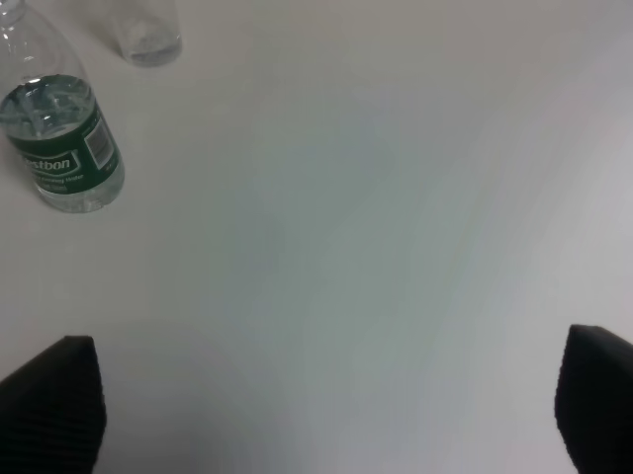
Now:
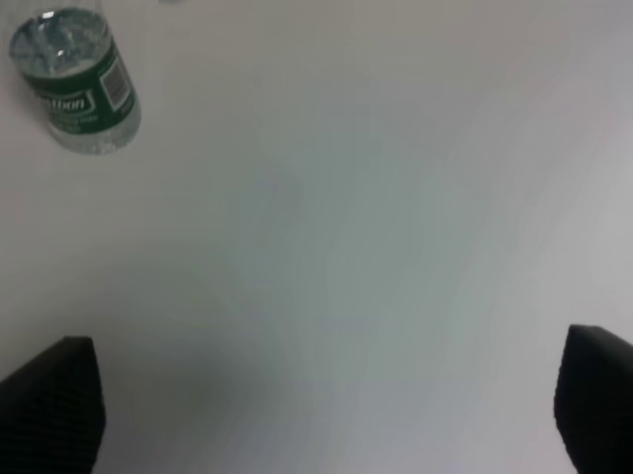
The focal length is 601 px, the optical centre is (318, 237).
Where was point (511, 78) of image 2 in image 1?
[476, 124]
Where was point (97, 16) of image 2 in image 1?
[80, 81]
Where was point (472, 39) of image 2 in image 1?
[437, 90]
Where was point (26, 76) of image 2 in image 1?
[13, 140]
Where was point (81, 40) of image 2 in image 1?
[66, 105]
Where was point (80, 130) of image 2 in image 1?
[66, 190]
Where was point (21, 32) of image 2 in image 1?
[9, 98]
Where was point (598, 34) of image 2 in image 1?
[555, 80]
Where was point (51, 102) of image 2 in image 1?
[38, 163]
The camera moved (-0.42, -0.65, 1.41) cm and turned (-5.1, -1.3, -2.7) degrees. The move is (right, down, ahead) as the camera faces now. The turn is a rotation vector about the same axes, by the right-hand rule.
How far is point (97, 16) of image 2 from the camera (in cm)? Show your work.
Match in image 1: (80, 81)
Lens distortion: small
With the camera's turn undone = (80, 81) rotated by (5.1, 1.3, 2.7) degrees = (98, 13)
Shift in y = 13 - 16 = -3 px, too small to triangulate
Estimated depth ≈ 34.6 cm
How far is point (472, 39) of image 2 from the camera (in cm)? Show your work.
Match in image 1: (437, 90)
Lens distortion: small
With the camera's turn undone = (437, 90) rotated by (5.1, 1.3, 2.7) degrees = (463, 37)
Shift in x = 463 - 472 = -9 px, too small to triangulate
Estimated depth ≈ 49.3 cm
